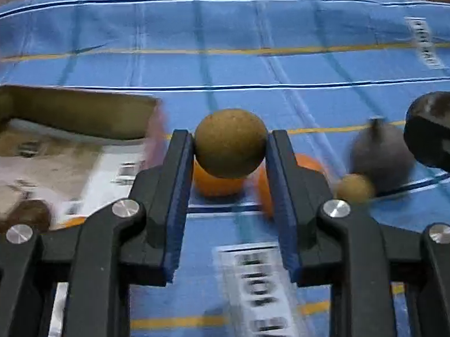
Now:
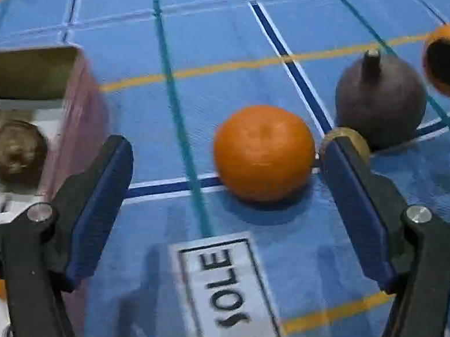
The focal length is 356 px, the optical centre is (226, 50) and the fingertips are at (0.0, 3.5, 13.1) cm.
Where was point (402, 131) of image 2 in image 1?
[397, 179]
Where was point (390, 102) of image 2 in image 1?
[387, 154]
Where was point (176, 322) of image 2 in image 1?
[215, 302]
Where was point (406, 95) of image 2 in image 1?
[398, 150]
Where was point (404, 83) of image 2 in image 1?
[396, 142]
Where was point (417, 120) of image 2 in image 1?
[407, 170]
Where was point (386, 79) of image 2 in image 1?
[384, 138]
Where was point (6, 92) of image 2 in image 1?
[78, 127]
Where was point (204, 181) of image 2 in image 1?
[246, 207]
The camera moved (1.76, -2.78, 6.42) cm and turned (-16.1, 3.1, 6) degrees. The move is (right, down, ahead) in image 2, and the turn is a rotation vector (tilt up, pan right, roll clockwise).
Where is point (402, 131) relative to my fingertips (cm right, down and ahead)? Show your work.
Match in image 1: (397, 179)
Lens distortion: too large to triangulate
Depth by eye ≈ 16.3 cm
Right of the camera ≈ 9.1 cm
Down from the camera ≈ 4.2 cm
Offset = (right, down, depth) - fingertips = (9.1, 4.2, 16.3) - (0.0, 3.5, 13.1) = (9.1, 0.7, 3.2) cm
Between the fingers? no
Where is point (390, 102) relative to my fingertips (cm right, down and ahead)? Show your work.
Match in image 1: (387, 154)
Lens distortion: too large to triangulate
Depth by eye ≈ 15.7 cm
Right of the camera ≈ 7.9 cm
Down from the camera ≈ 2.5 cm
Offset = (right, down, depth) - fingertips = (7.9, 2.5, 15.7) - (0.0, 3.5, 13.1) = (7.9, -1.0, 2.6) cm
Between the fingers? no
